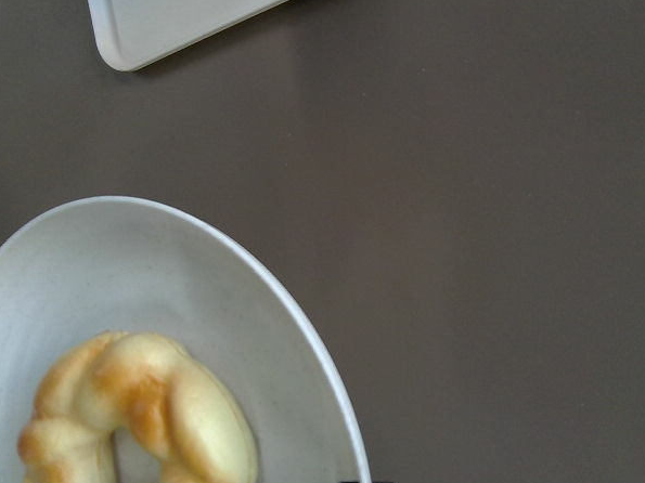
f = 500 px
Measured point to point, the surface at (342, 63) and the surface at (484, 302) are 18.3 cm apart.
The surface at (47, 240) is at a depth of 18.2 cm.
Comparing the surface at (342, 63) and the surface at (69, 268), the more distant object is the surface at (342, 63).
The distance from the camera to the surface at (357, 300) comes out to 34.9 cm.
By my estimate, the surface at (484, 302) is 31.2 cm from the camera.
